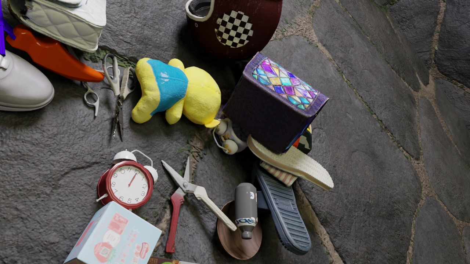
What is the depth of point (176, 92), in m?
0.675
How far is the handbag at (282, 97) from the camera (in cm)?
79.2
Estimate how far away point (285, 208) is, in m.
0.709
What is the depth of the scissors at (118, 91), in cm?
64.5
